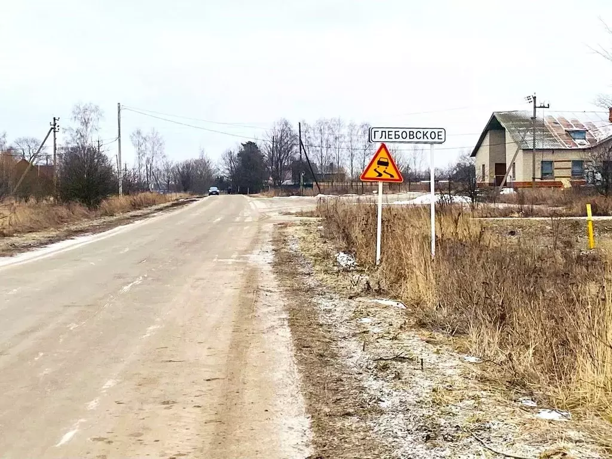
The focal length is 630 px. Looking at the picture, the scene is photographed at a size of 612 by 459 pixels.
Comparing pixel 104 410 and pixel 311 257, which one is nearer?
pixel 104 410

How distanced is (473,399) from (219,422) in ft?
6.44

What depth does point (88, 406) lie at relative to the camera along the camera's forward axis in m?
4.96

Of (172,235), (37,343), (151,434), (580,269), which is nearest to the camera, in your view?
(151,434)

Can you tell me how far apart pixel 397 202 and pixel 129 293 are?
22.3 metres

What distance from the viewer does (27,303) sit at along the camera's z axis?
9117 mm

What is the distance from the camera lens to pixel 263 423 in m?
4.60

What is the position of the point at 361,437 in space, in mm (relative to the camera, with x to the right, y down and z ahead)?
(381, 1430, 4309)

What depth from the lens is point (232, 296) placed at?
32.3 ft

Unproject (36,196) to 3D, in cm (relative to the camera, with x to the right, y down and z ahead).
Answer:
(-1412, -170, 3275)

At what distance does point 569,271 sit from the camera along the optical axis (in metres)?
9.98

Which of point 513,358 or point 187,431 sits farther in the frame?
point 513,358

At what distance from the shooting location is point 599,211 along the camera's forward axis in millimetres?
27359

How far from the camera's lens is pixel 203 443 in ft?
14.0

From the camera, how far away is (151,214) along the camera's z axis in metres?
33.9

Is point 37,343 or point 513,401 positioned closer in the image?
point 513,401

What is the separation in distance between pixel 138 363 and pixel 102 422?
5.15 ft

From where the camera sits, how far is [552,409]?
180 inches

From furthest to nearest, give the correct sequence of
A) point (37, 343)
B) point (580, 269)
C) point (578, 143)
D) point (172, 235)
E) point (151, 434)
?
1. point (578, 143)
2. point (172, 235)
3. point (580, 269)
4. point (37, 343)
5. point (151, 434)

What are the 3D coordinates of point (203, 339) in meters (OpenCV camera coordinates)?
(-1.17, 1.26, 7.14)

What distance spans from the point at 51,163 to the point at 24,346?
56.0 meters

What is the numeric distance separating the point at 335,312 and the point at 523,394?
12.5 feet

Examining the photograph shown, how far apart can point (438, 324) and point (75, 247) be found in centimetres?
1265
